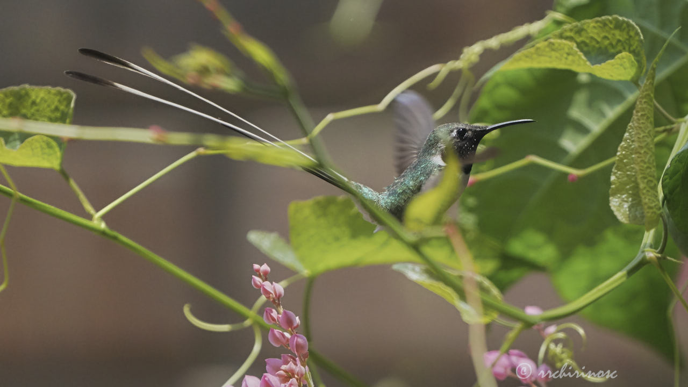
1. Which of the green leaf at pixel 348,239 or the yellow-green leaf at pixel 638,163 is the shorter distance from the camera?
The yellow-green leaf.
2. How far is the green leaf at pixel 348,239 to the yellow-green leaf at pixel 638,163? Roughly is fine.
0.09 m.
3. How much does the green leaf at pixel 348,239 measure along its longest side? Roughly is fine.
0.07 m.
